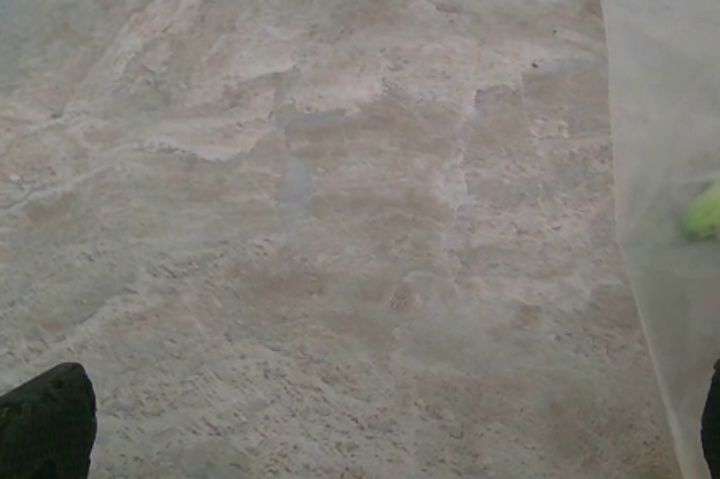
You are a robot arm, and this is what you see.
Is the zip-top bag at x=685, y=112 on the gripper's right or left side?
The zip-top bag at x=685, y=112? right.

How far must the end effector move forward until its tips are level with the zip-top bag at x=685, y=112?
0.151 m forward.

